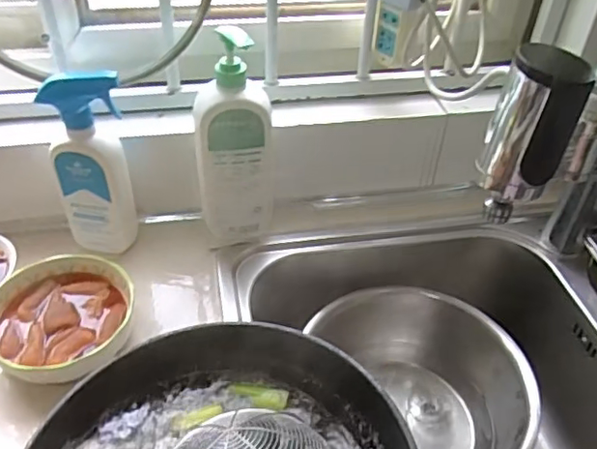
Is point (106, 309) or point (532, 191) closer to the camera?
point (532, 191)

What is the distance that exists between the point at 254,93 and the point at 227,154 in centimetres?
7.7

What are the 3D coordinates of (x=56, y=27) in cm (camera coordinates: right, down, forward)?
(-28.2, -22.9, 66.7)

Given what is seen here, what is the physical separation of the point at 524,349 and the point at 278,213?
363mm

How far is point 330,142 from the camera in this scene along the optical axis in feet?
2.578

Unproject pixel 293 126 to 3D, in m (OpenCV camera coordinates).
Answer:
(-0.007, -0.129, 0.753)

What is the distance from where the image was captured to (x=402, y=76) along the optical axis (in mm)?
772

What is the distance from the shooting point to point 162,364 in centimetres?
53.7

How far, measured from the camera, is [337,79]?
0.786 m

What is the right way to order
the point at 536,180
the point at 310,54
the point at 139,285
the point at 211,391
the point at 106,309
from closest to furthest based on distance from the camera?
the point at 536,180 → the point at 211,391 → the point at 106,309 → the point at 139,285 → the point at 310,54

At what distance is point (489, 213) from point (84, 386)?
39.1cm

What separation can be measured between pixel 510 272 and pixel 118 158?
508 mm

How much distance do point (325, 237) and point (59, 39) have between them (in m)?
0.419

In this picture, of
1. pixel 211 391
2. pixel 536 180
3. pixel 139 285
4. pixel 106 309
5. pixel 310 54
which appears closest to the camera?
pixel 536 180

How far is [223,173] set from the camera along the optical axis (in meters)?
0.689

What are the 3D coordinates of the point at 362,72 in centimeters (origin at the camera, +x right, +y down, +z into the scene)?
(8.8, -20.8, 78.3)

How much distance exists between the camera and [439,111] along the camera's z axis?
78.3 centimetres

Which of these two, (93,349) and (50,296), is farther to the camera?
(50,296)

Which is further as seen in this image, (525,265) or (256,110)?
(525,265)

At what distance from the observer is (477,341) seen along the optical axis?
0.741 m

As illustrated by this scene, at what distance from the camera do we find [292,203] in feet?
2.655

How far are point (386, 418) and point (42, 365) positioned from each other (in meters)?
0.339

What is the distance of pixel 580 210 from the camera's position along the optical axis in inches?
28.43
